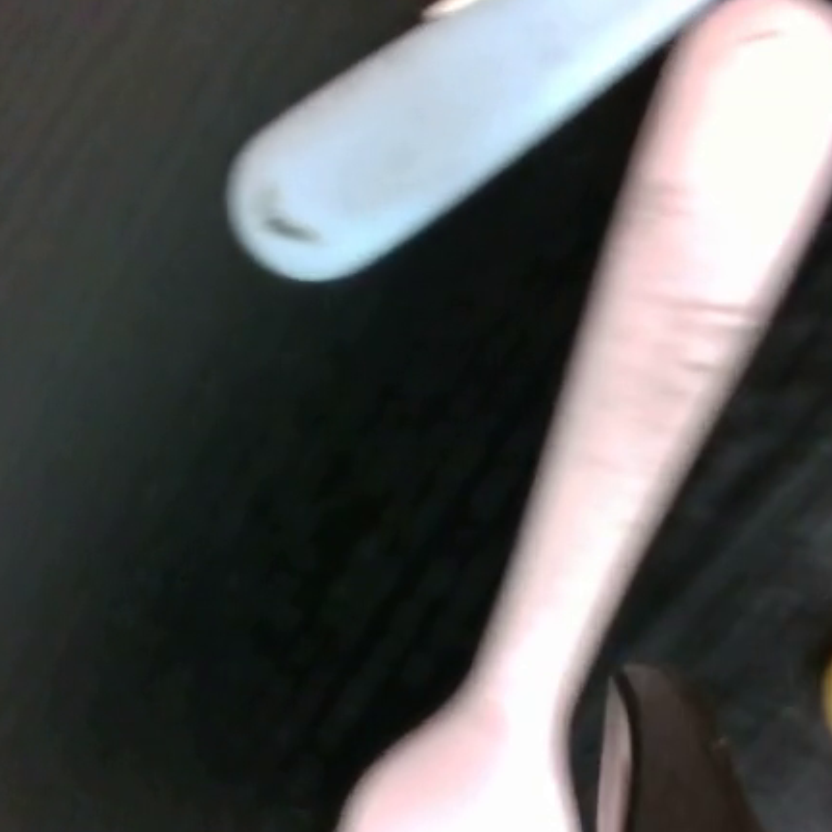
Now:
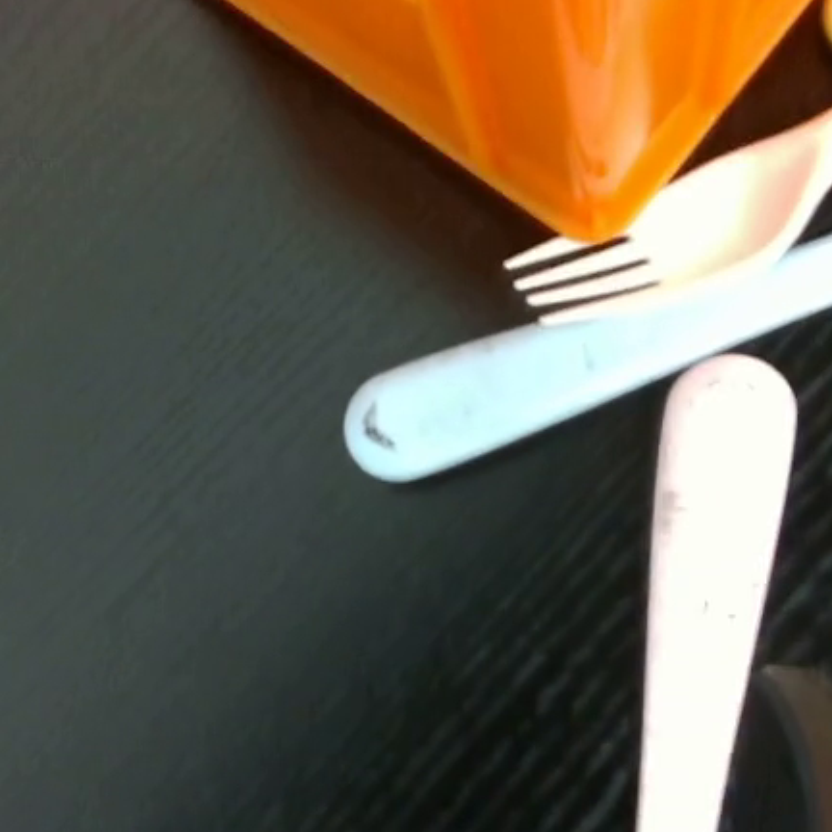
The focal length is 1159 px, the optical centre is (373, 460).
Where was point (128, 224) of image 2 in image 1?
out of view
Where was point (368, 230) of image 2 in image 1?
out of view
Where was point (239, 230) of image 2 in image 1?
out of view
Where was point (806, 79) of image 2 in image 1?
out of view
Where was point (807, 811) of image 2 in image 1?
on the gripper
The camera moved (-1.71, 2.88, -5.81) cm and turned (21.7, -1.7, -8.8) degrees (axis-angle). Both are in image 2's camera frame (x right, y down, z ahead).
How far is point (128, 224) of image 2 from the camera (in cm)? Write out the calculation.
Match in image 1: out of view, so can't triangulate
Depth by eye: about 26.3 cm
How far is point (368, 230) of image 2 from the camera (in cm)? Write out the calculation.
Match in image 1: out of view, so can't triangulate
Depth by eye: about 25.0 cm
